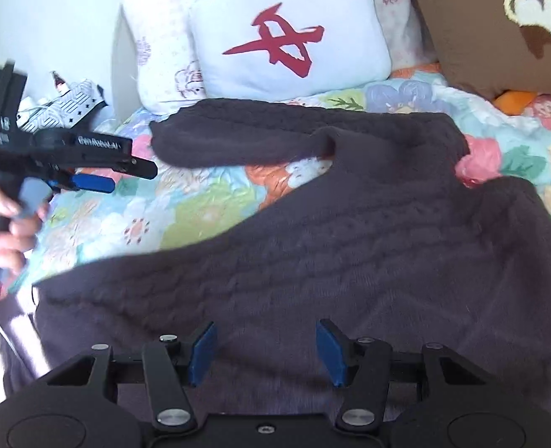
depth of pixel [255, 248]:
0.294 m.
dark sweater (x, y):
[311, 259]
